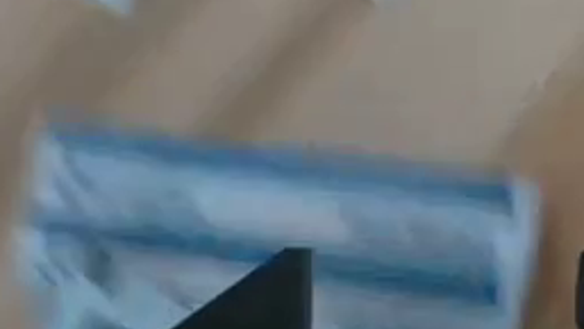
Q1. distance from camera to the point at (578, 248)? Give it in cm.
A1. The z-distance from the camera to the point at (578, 248) is 11.3 cm.

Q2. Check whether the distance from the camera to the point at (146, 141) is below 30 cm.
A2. Yes

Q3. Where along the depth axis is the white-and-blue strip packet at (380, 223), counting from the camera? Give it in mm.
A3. Looking through the camera, the white-and-blue strip packet at (380, 223) is about 122 mm away.

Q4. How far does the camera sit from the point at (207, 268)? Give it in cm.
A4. Relative to the camera, the point at (207, 268) sits at a depth of 12.8 cm.

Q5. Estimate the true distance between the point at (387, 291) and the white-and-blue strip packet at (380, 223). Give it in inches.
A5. Straight-line distance, the point at (387, 291) to the white-and-blue strip packet at (380, 223): 0.4 in.

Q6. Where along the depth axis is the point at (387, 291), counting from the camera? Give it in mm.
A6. The depth of the point at (387, 291) is 120 mm.

